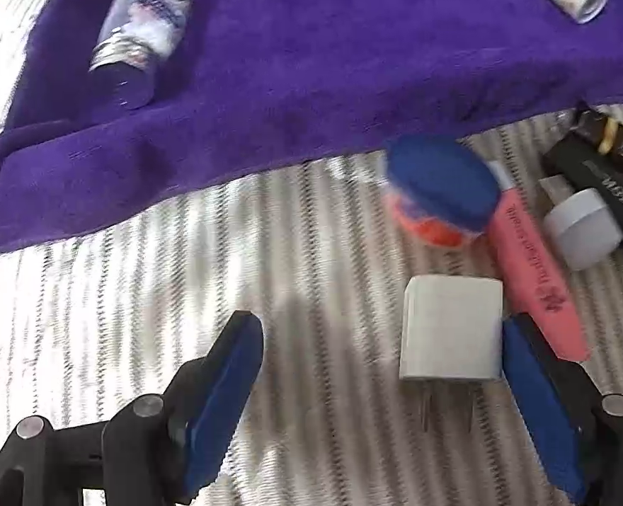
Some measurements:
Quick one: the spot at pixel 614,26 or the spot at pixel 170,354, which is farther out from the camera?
The spot at pixel 614,26
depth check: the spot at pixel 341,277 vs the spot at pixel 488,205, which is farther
The spot at pixel 341,277
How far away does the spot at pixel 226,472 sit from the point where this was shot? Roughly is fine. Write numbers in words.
Twelve centimetres
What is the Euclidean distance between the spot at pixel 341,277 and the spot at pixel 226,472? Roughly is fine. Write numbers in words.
Seven centimetres
